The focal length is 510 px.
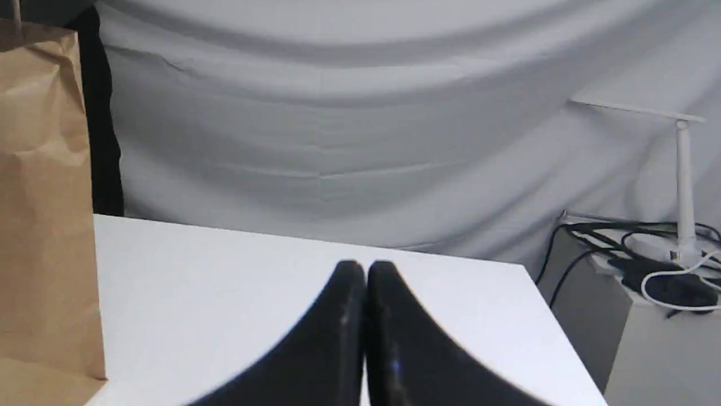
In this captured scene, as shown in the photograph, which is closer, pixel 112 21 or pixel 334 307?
pixel 334 307

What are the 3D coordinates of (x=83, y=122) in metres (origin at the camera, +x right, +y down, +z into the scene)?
(-0.194, -0.037, 0.358)

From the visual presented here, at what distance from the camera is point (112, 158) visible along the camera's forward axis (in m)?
1.241

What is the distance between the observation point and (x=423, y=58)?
1.142m

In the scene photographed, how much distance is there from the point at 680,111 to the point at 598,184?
24.0 centimetres

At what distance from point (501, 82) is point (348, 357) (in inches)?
45.16

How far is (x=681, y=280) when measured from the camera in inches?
38.39

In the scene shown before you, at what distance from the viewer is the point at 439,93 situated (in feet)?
3.836

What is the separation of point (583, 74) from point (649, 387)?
26.33 inches

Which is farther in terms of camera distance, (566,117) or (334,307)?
(566,117)

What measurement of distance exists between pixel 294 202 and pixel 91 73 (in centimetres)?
54.3

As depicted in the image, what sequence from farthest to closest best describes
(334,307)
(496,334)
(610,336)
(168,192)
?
1. (168,192)
2. (610,336)
3. (496,334)
4. (334,307)

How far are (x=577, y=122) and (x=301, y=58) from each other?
0.664 meters

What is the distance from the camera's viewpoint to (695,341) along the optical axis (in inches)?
39.04

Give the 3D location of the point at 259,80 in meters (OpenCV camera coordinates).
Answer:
(-0.238, -0.215, 1.173)

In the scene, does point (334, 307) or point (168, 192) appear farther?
point (168, 192)

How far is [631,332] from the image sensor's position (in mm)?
984

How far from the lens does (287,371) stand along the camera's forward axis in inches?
2.74

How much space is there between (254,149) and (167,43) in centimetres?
30.5

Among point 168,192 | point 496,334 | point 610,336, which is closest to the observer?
point 496,334

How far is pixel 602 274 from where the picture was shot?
1.067m

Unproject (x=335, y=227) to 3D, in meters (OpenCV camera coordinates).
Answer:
(-0.076, 0.139, 1.353)

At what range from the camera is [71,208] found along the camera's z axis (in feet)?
1.172
